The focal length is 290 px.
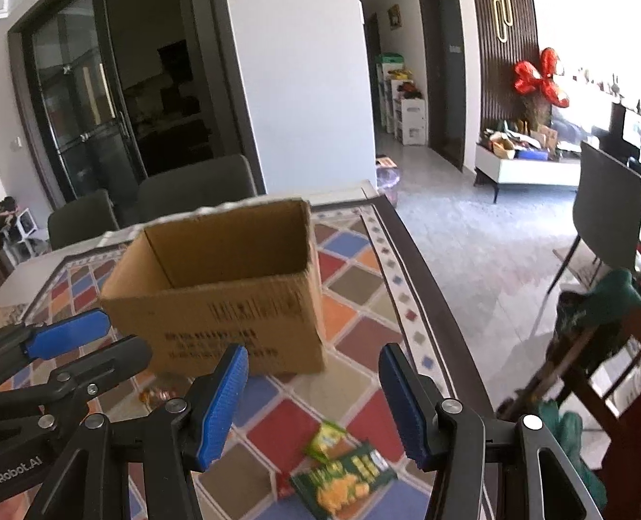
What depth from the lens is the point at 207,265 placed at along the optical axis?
0.393 meters

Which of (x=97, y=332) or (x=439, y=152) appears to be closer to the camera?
(x=97, y=332)

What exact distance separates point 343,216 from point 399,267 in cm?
19.9

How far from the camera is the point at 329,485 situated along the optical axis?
0.196m

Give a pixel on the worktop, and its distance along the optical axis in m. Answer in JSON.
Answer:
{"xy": [429, 304], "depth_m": 0.384}

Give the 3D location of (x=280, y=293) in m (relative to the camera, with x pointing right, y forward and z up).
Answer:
(-0.032, 0.238, -0.027)

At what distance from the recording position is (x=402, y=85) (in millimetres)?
3127

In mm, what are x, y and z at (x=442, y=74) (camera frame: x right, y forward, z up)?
(1422, 2699, 2156)

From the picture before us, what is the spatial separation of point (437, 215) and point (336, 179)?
89.8cm

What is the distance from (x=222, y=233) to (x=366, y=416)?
0.915ft

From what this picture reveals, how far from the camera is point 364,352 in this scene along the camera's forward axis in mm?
340

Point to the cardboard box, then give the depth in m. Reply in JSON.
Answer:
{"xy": [223, 285], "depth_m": 0.232}

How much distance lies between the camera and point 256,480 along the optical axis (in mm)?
224

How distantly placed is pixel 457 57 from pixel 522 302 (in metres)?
2.548

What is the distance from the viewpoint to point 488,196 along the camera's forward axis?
2.132m

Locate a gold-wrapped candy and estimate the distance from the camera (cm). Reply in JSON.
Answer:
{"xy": [157, 393], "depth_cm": 29.1}

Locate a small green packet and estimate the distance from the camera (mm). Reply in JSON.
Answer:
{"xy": [327, 437], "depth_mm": 247}

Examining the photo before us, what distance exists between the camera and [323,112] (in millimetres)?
1295

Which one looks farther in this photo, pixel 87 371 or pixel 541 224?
pixel 541 224

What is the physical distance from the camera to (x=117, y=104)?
1.189 metres

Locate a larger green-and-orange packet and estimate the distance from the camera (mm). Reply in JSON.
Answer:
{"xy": [343, 480], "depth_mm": 200}

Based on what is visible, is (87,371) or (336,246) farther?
(336,246)
